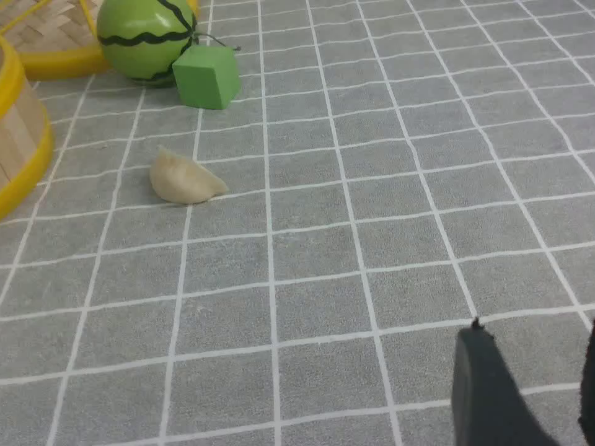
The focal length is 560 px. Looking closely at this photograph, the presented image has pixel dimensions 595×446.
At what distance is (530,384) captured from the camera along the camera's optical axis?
0.766 feet

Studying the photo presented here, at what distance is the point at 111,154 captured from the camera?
1.315 ft

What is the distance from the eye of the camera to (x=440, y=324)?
26.2 centimetres

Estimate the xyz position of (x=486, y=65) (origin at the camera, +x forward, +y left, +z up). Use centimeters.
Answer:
(43.9, -14.8, 12.3)

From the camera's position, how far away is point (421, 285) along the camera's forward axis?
280mm

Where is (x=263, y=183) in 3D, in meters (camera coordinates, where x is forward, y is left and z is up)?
(0.357, 0.022, 0.025)

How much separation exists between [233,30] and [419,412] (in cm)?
41.8

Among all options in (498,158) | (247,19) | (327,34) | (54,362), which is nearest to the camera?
(54,362)

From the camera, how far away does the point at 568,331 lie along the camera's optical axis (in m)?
0.251

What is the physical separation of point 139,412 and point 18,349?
0.079 metres

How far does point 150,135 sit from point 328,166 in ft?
0.460

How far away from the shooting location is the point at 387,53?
1.545 feet

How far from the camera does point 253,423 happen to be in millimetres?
235

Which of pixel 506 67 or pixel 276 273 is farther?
pixel 506 67

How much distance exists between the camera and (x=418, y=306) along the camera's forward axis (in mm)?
271

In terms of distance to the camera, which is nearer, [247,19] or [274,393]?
[274,393]

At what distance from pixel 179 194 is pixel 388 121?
154 millimetres

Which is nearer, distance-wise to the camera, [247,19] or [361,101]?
[361,101]

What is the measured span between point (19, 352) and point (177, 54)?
250mm

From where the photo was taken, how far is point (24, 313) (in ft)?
0.976

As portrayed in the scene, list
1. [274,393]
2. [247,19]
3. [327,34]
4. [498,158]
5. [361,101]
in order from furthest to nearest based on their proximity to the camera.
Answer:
[247,19] > [327,34] > [361,101] > [498,158] > [274,393]

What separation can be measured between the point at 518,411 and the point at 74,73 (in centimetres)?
49.6

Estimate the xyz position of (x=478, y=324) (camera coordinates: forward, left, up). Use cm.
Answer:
(25.8, -8.4, -4.7)
